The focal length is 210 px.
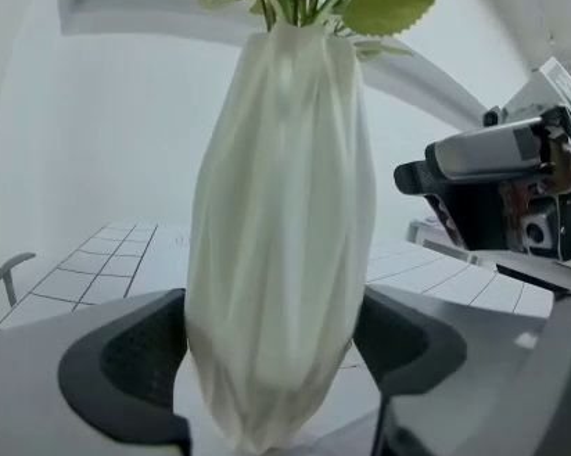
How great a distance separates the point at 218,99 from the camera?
21.36 inches

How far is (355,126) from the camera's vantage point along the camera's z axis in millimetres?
60

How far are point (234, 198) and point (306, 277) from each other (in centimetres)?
3.2

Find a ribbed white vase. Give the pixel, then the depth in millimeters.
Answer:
[279,254], 61 millimeters

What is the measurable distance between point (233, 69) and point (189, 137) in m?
0.262

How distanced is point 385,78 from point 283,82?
1008 millimetres

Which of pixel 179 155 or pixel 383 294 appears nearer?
pixel 383 294

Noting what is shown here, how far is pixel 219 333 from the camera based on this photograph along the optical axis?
68 mm

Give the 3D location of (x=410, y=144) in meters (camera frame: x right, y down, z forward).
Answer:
(0.610, -0.379, 0.871)

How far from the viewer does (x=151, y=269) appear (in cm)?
28.9

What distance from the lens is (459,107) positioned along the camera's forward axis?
0.956 meters

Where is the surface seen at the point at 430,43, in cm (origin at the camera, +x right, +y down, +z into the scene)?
(66.4, -77.6, 59.9)

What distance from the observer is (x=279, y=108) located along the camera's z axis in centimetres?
5.5

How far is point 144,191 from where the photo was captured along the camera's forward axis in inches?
21.66

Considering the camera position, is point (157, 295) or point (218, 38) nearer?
point (157, 295)

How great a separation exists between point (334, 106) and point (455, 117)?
1504 millimetres

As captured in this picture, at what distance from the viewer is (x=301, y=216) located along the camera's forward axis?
6.1 centimetres

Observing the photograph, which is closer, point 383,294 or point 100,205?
point 383,294
